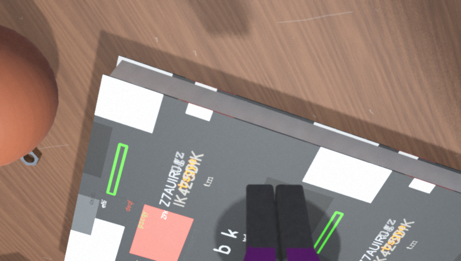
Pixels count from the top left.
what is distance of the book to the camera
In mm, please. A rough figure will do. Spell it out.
two hundred four millimetres
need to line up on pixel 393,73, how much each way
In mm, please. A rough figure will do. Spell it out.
right sixty-three millimetres, then up sixteen millimetres
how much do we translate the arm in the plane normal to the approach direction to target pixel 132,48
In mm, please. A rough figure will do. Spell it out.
left sixty-seven millimetres, then up twenty-six millimetres
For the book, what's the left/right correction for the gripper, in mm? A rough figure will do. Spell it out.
left twenty millimetres
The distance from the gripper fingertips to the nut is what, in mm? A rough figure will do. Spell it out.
one hundred sixty-one millimetres
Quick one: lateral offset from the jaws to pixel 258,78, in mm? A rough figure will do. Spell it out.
left four millimetres
